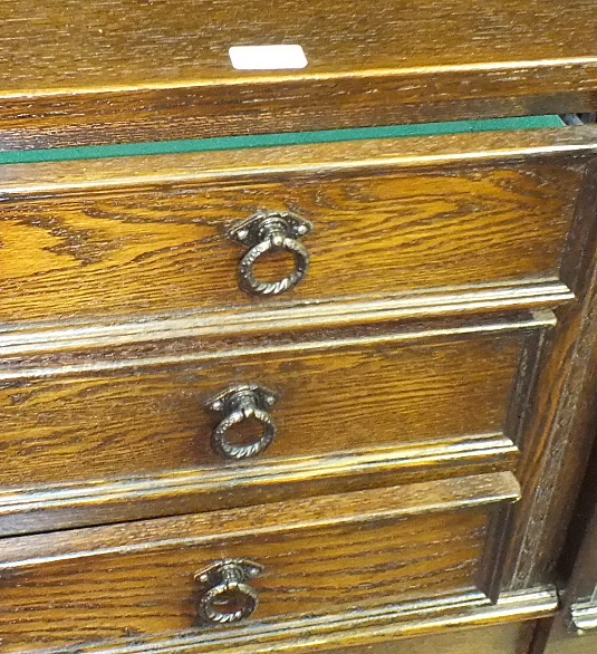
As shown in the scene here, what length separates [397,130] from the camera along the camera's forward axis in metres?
0.96

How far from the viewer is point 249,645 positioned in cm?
120

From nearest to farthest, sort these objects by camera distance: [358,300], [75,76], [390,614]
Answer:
[75,76] < [358,300] < [390,614]

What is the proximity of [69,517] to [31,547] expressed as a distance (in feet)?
0.13

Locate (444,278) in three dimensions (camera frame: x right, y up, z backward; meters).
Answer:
(0.11, 0.04, -1.00)

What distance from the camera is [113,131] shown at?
846mm

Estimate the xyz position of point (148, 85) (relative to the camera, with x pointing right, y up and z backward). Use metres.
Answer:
(-0.09, 0.15, -0.82)

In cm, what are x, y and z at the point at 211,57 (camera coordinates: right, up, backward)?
(-6, 17, -85)

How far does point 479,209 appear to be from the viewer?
0.96 metres

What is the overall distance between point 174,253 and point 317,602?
42 centimetres

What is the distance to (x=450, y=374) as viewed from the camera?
1.07 m

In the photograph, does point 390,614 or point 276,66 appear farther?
point 390,614

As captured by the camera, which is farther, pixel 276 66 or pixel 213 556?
pixel 213 556

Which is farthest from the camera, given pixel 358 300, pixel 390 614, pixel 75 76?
pixel 390 614

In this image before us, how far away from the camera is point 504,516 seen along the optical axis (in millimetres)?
1181

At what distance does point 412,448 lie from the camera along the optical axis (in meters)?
1.11

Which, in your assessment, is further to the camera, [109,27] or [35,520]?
[35,520]

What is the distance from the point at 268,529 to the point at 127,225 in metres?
0.33

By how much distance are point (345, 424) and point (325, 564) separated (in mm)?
156

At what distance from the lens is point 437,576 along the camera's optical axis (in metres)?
1.22

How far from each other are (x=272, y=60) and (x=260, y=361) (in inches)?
9.8

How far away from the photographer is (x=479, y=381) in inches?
42.6

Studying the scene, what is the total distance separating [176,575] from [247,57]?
478 mm
